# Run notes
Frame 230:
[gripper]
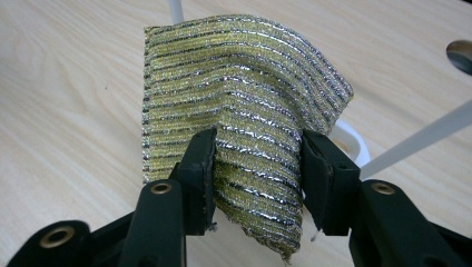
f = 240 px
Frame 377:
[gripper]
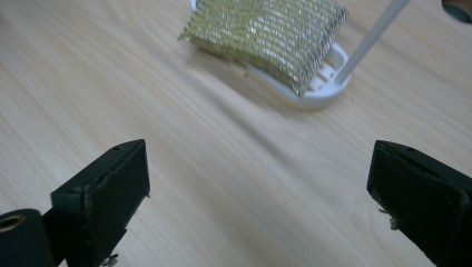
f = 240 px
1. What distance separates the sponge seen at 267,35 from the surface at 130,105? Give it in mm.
133 mm
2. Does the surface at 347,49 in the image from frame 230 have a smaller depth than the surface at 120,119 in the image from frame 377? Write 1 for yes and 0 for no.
0
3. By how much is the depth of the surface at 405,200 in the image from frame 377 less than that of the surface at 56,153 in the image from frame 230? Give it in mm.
118 mm
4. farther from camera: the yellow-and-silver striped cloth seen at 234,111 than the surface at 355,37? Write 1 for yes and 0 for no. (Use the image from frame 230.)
0
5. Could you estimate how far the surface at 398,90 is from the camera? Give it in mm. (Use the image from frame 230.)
223 mm
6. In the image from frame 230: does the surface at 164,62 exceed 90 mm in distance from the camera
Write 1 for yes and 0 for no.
1
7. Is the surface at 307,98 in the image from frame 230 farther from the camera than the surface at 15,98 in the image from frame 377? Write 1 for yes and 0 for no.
0
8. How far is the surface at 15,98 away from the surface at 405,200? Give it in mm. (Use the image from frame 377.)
295 mm
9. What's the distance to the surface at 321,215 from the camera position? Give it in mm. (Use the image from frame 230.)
78 mm
